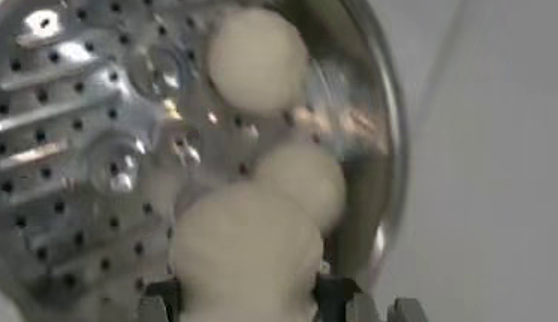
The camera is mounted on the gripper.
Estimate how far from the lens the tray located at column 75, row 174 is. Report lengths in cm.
Roughly 30.9 centimetres.
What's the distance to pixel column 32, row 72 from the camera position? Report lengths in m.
The depth is 0.298 metres.
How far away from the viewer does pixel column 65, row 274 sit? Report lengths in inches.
I'd estimate 11.8 inches.
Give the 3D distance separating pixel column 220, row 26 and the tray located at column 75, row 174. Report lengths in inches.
~5.9 inches
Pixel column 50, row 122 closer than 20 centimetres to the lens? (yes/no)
No
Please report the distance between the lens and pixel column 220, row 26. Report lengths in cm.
Its depth is about 36.3 centimetres.
